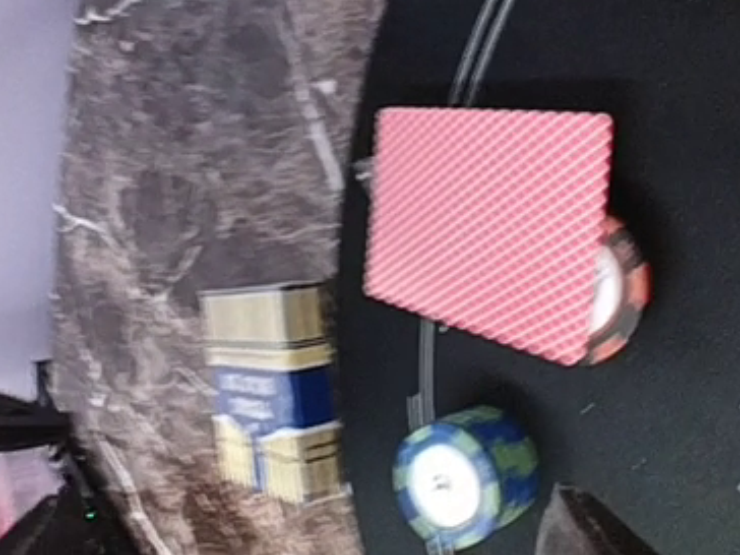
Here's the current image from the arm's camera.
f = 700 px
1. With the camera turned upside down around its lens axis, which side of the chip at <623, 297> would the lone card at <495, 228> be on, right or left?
Right.
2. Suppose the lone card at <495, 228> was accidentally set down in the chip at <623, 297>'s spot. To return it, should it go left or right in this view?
Left.
